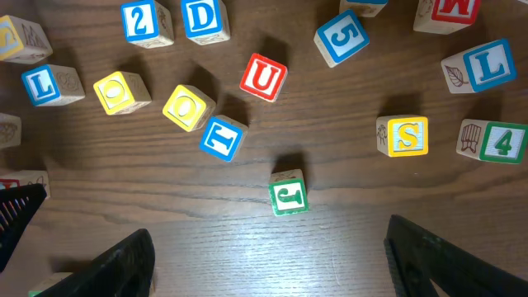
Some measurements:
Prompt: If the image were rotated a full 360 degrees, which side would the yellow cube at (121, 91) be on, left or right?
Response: left

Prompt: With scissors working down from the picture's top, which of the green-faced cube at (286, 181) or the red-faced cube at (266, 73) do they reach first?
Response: the red-faced cube

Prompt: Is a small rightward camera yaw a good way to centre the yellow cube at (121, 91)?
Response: no

